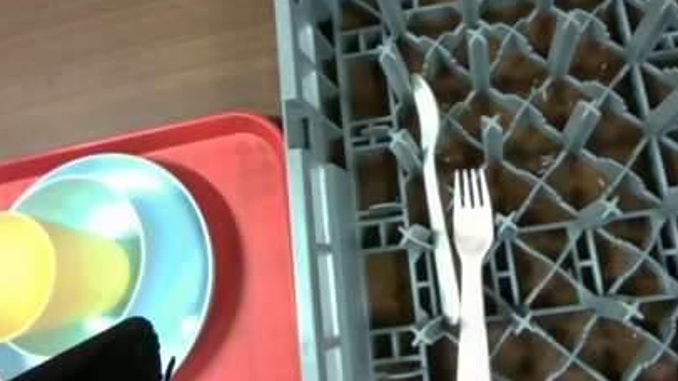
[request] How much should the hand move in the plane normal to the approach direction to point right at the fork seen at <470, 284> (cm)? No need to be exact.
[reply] It's 3 centimeters right and 14 centimeters down in the gripper's frame.
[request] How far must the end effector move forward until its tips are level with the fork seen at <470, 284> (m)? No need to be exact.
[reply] Close to 0.19 meters.
